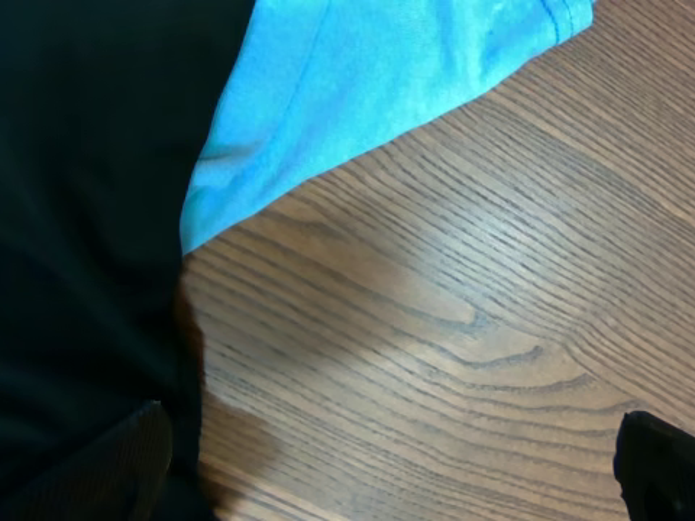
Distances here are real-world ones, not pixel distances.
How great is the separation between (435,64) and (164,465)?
0.587 feet

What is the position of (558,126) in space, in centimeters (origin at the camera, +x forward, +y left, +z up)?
(20.9, -9.8, 6.2)

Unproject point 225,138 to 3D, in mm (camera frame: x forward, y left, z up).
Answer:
(202, 50, 51)

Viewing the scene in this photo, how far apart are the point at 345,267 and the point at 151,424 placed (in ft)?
0.433

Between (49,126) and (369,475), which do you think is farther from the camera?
(369,475)

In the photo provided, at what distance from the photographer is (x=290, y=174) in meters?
0.207

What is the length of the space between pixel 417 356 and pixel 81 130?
0.169m

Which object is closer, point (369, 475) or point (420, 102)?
point (420, 102)

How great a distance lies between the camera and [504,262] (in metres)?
0.217

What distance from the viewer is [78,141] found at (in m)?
0.192

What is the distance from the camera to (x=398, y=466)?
9.05 inches

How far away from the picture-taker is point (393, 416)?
226 mm

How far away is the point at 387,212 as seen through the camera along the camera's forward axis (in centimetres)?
21.4

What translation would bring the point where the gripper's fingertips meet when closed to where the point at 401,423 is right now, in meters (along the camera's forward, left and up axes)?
(0.132, -0.018, -0.045)

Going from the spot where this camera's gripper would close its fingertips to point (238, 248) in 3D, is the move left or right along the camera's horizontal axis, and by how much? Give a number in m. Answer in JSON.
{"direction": "left", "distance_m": 0.057}

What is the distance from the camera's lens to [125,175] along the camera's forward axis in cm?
19.4

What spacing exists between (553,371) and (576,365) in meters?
0.012

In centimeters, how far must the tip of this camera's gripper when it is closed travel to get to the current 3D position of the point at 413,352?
13.0

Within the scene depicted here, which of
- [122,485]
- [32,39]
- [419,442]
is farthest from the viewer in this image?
[419,442]

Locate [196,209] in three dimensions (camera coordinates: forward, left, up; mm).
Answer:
(206, 63, 22)

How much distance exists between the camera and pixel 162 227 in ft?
0.644

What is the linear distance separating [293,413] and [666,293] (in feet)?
0.637

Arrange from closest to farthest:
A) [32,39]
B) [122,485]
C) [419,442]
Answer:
[122,485]
[32,39]
[419,442]

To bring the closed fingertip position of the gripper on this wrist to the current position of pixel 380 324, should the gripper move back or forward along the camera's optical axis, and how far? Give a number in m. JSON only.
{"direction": "forward", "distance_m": 0.126}

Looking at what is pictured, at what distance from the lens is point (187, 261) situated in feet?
0.705

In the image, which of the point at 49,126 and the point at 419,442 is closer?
the point at 49,126
